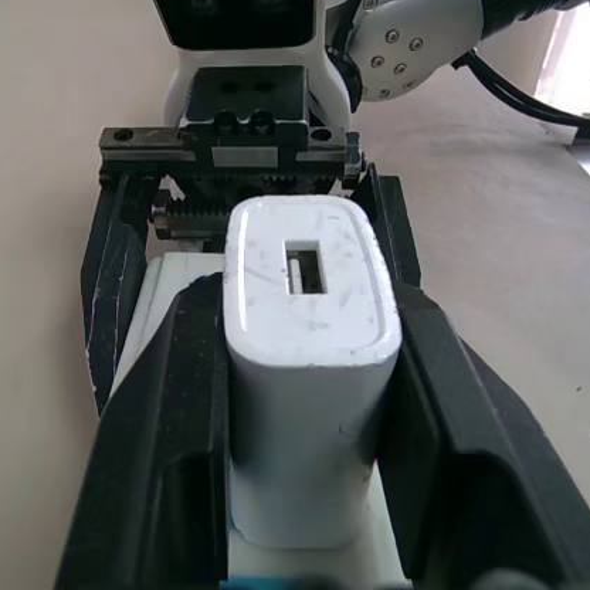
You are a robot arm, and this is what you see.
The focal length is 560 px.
What's the distance to the white charger from the camera position, in mm?
=> 66 mm
The white charger less wide than 30 mm?
=> yes
How long does the white charger measure from end to end, in mm?
=> 55 mm
